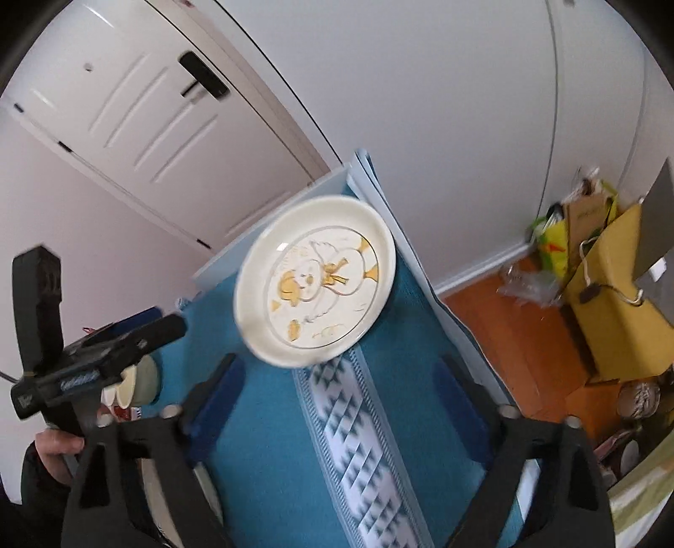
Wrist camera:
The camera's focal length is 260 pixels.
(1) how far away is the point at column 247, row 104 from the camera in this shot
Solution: approx. 766mm
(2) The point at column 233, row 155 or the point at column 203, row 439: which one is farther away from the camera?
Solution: the point at column 233, row 155
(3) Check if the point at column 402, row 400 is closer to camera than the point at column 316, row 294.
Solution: yes
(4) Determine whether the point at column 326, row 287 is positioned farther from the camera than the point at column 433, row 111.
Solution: no
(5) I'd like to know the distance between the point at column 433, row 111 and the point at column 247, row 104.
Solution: approx. 791mm
